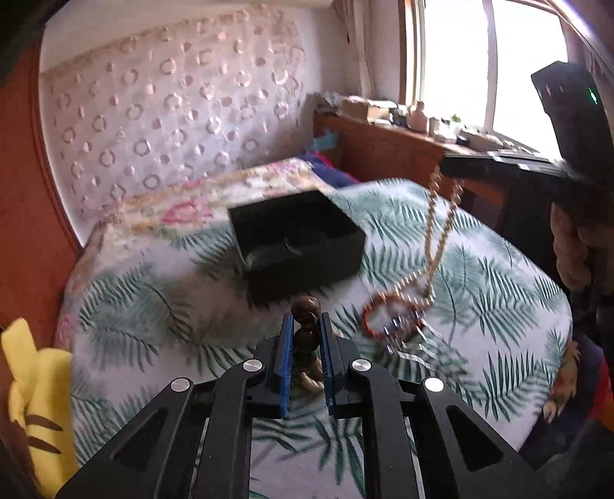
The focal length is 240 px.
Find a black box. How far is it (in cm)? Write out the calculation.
Location: (297, 243)
Edges: (239, 258), (355, 225)
Span in the image = sqrt((355 - 239)**2 + (258 - 225)**2) = 121 px
Physical span ~ 14.4 cm
Depth = focal length * physical span / span in the image = 240 * 14.4 / 121 = 28.6 cm
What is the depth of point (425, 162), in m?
1.23
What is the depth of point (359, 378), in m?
0.07
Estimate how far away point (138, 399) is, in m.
0.15
